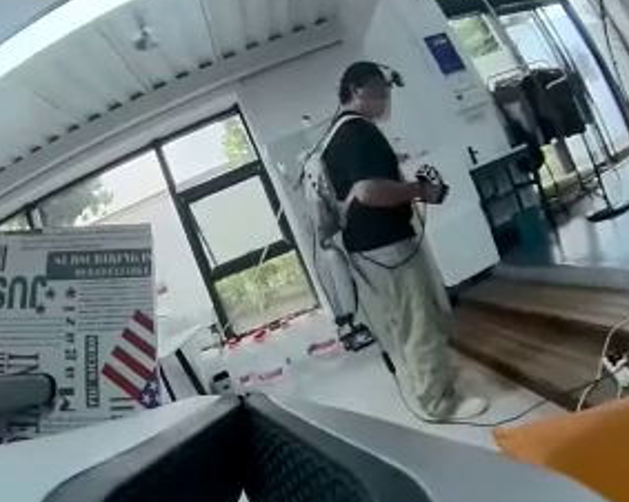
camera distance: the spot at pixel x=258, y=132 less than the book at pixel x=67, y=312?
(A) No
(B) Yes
(A) No
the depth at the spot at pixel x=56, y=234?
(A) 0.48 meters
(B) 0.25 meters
(B) 0.25 meters
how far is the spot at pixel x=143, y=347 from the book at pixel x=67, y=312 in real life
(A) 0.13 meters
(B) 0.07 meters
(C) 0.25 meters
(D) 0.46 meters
(B) 0.07 meters
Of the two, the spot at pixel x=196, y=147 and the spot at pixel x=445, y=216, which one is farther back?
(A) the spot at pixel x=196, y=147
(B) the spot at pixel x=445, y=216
(A) the spot at pixel x=196, y=147
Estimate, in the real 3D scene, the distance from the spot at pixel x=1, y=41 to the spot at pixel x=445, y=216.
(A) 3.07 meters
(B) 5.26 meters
(A) 3.07 meters
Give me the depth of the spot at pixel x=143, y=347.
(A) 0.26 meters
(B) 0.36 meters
(A) 0.26 meters
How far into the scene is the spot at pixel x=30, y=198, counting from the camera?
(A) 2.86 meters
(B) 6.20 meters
(A) 2.86 meters
